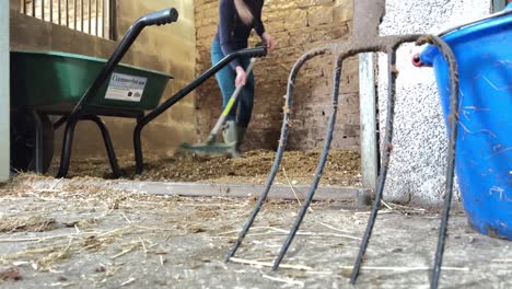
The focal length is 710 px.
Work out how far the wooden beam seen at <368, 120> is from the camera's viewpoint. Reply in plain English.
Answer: Its depth is about 9.2 ft.
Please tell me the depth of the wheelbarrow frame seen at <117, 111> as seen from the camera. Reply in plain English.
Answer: About 12.5 ft.
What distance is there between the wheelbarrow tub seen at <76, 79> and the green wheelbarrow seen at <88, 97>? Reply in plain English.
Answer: 0.4 ft or so.
